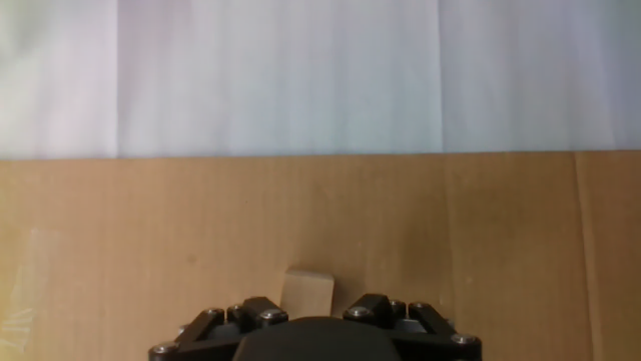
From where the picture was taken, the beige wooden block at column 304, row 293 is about twenty-four centimetres away.
